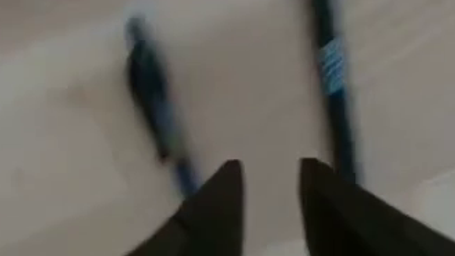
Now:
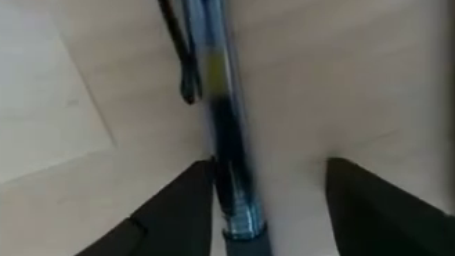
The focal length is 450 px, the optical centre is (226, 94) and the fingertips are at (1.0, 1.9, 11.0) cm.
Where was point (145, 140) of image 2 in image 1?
[145, 186]
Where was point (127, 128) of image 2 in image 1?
[135, 179]
